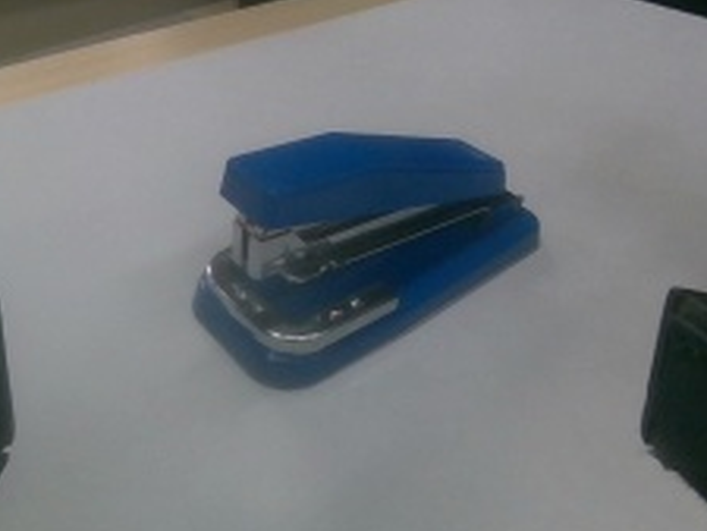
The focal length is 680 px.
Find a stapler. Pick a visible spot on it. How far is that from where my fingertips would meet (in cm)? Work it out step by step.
Where the fingertips would meet: pixel (313, 319), depth: about 11.4 cm
Stapler: pixel (381, 218), depth: about 22.6 cm
Ahead = object depth - fingertip depth = 22.6 - 11.4 = 11.2 cm
Right of the fingertips: about 3.2 cm
Down from the fingertips: about -2.6 cm
Total distance = sqrt(ahead^2 + right^2 + down^2) = sqrt(11.2^2 + 3.2^2 + (-2.6)^2) = 11.9 cm
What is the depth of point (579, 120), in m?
0.352
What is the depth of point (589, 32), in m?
0.448
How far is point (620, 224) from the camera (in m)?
0.280
